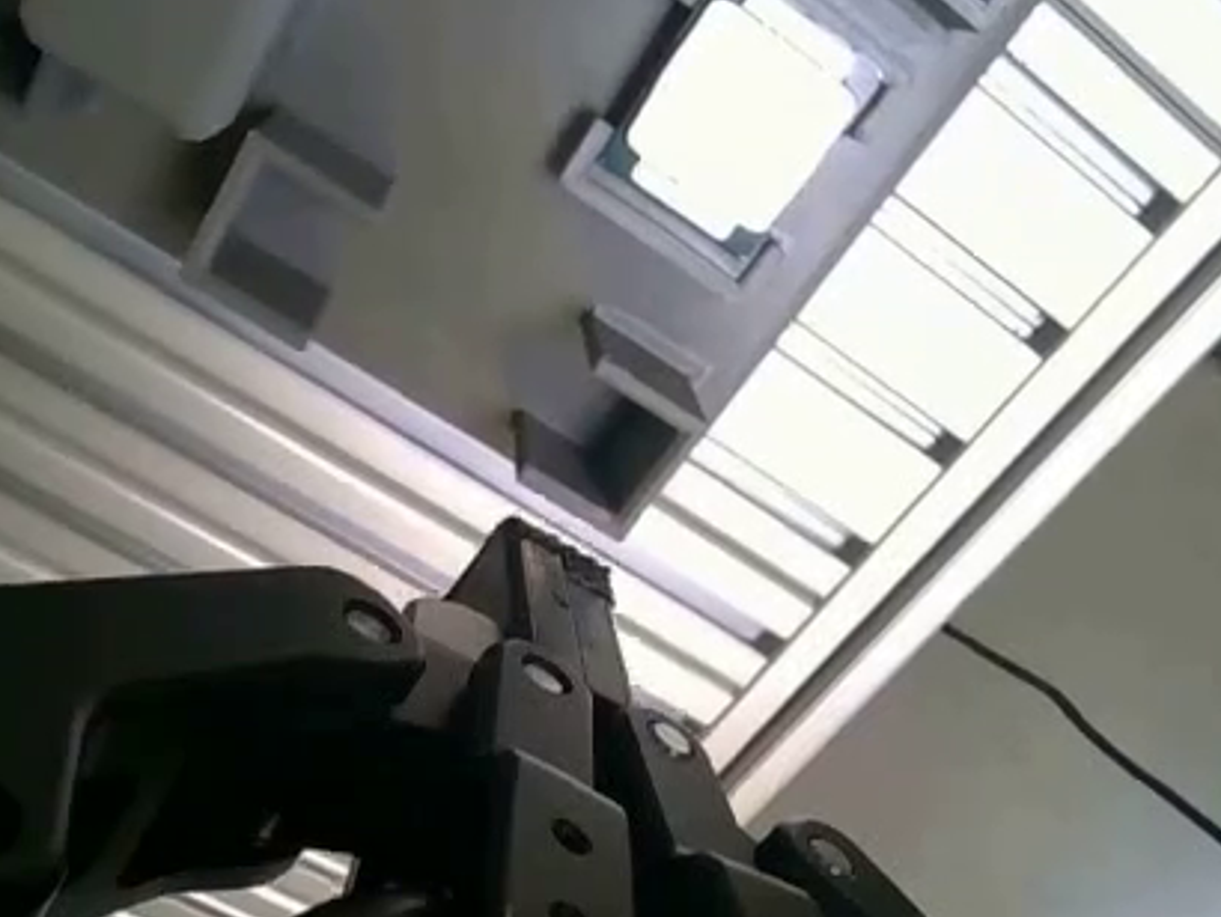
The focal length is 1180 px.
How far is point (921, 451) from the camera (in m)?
0.34
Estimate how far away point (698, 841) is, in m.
0.11
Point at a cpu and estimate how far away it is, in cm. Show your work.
Location: (740, 114)
Edge pixels: (668, 63), (815, 170)
Size in pixels = sqrt((815 - 668)**2 + (170 - 63)**2) = 182 px
Physical size ~ 4.3 cm
Depth = focal length * physical size / size in pixels = 1180 * 4.3 / 182 = 27.9 cm
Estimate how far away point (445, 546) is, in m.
0.36
